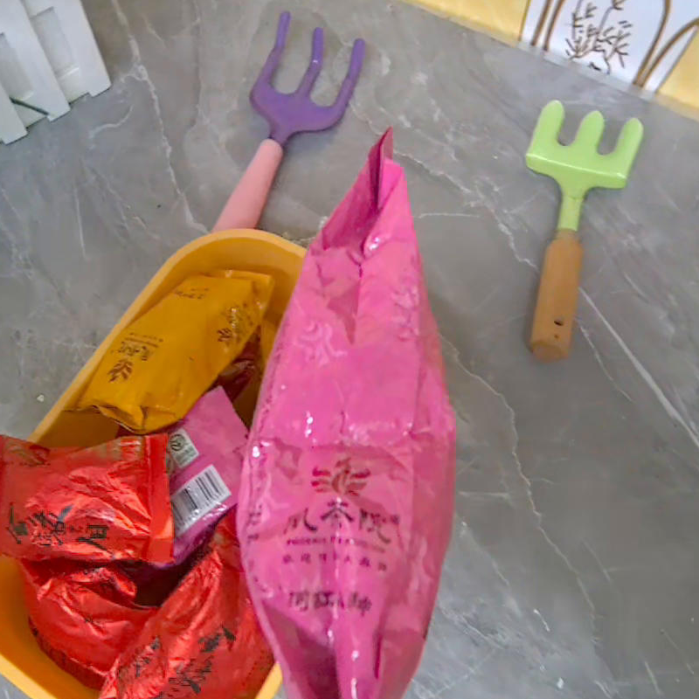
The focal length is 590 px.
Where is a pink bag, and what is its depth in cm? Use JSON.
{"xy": [345, 489], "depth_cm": 9.7}
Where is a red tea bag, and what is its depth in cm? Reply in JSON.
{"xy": [78, 503], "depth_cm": 25.7}
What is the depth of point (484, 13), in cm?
50.0
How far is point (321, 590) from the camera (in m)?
0.091
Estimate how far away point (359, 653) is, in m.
0.086
